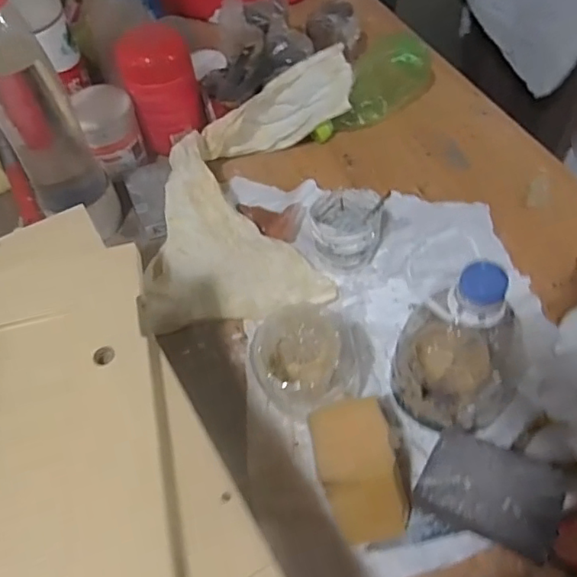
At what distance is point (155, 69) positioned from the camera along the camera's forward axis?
62.0 cm

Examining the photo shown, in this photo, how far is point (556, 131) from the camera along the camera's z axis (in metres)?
1.136

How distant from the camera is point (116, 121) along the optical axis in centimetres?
62.7

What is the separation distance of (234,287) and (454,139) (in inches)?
13.60

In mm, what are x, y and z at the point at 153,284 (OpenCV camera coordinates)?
(-143, -4, 581)

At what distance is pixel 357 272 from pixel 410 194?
13.1cm

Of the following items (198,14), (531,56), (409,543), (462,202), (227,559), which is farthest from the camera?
(531,56)

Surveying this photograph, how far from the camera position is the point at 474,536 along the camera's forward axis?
0.419m

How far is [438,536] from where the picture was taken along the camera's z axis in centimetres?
42.3

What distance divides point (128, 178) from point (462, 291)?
1.442 ft

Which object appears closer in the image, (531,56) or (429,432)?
(429,432)

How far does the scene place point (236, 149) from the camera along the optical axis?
2.283 feet

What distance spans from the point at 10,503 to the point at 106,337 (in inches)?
4.57

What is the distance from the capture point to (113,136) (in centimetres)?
63.2

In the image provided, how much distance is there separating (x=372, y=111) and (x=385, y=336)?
33.0 cm

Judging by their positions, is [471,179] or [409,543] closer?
[409,543]

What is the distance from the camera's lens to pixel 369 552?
1.379 ft

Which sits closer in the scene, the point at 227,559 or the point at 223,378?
the point at 227,559

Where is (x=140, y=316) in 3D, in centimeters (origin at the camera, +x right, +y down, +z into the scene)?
(-10.6, 2.0, 39.1)

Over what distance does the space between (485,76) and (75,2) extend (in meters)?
0.975

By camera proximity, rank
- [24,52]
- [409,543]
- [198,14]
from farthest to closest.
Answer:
[198,14] → [24,52] → [409,543]

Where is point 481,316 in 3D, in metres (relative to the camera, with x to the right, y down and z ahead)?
(0.136, 0.020, 0.381)

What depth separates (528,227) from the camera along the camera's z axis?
60.8 centimetres
